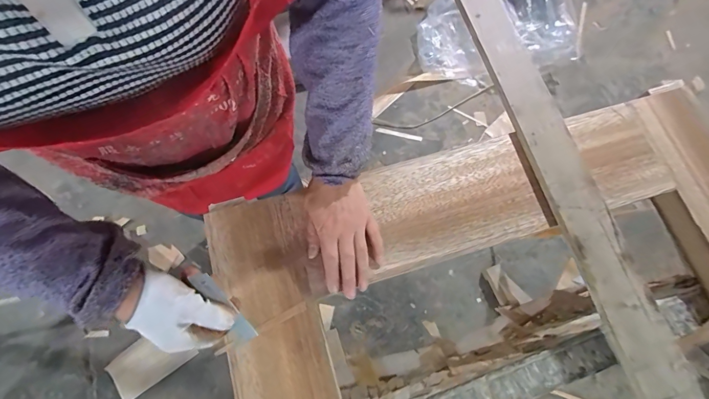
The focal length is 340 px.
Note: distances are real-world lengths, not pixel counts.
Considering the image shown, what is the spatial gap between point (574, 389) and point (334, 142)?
129.7 centimetres

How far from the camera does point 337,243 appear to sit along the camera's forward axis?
426 mm

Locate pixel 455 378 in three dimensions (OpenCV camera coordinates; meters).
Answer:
(0.157, 0.278, 0.522)

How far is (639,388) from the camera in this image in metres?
0.41

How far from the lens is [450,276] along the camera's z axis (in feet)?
4.13

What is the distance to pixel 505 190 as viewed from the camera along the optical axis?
19.54 inches

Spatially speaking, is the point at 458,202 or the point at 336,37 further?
the point at 458,202

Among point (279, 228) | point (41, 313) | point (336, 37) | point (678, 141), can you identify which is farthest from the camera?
point (41, 313)

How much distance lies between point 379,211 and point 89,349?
1278mm

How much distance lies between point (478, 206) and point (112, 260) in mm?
441

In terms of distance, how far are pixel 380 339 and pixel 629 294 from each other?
2.847 feet

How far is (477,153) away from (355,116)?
223 mm

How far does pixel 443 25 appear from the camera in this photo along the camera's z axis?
1.57m

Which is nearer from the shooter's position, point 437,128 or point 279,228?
point 279,228

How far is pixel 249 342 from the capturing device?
1.384 ft

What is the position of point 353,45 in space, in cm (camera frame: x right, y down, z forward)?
(-0.1, -16.1, 35.1)

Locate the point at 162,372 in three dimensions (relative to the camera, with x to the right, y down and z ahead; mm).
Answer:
(-673, 605, 1177)

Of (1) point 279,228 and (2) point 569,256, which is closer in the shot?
(1) point 279,228

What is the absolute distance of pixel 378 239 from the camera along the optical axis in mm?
452

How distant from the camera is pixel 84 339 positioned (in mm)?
1174

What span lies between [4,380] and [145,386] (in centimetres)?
47.9

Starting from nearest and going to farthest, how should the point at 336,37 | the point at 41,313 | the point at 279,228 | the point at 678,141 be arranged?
the point at 336,37
the point at 279,228
the point at 678,141
the point at 41,313

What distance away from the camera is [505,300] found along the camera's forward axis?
117.2cm
